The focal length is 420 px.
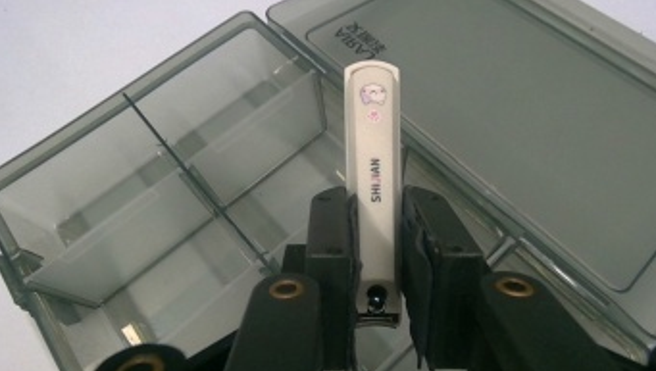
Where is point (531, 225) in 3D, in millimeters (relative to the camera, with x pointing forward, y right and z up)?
(167, 83, -17)

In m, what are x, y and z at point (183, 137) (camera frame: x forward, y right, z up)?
(0.207, -0.071, 0.023)

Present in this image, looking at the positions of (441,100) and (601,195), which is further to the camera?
(441,100)

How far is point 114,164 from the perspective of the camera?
19.2 centimetres

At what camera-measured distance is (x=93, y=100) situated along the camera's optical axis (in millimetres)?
227

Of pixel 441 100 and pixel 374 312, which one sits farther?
pixel 441 100

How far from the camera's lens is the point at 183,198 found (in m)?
0.164

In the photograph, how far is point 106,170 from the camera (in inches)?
7.53

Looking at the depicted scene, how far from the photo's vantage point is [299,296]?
67 millimetres

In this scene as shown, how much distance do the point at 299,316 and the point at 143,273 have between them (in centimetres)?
13.9

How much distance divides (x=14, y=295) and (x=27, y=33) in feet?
0.617

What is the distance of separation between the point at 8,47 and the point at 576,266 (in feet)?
1.053

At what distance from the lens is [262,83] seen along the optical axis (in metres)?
0.217

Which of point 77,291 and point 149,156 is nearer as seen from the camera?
point 77,291

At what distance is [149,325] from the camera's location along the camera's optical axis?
16.9 cm

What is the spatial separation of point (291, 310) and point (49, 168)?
151mm

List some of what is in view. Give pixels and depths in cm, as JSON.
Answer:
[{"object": "white nail clipper", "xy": [372, 158], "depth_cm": 9.2}]

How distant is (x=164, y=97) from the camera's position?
183 millimetres
